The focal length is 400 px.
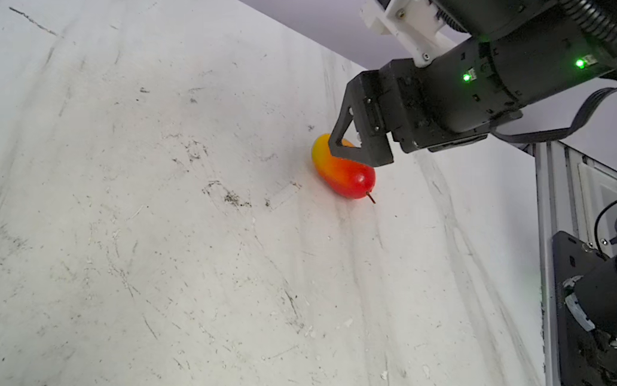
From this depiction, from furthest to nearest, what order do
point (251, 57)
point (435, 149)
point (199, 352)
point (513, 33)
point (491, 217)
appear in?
point (251, 57), point (491, 217), point (435, 149), point (199, 352), point (513, 33)

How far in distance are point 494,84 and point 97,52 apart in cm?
42.5

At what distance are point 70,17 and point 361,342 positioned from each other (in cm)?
49.1

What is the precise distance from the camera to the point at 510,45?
0.836 ft

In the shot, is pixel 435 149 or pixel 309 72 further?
pixel 309 72

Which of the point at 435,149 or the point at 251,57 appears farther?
the point at 251,57

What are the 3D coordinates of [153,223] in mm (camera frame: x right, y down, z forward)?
(-139, 25, 348)

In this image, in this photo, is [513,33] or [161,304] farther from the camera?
[161,304]

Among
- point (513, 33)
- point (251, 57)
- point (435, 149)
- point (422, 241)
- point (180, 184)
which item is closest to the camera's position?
point (513, 33)

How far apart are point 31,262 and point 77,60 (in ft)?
0.817

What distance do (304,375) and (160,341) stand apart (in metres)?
0.112

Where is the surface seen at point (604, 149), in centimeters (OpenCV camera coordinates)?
(45.6, -6.4, 67.9)

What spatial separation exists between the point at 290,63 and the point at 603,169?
0.510 m

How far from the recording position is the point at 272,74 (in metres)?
0.551

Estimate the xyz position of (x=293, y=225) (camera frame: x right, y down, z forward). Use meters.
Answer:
(-0.017, 0.030, 0.401)

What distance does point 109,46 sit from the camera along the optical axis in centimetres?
47.5

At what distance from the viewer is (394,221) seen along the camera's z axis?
1.481 feet

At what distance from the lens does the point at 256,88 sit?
20.39 inches

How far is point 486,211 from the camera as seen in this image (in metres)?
0.514

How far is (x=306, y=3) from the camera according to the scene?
2.284 feet

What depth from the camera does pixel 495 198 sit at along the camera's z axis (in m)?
0.536

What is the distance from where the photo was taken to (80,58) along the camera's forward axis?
17.47 inches

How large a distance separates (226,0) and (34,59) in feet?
1.025
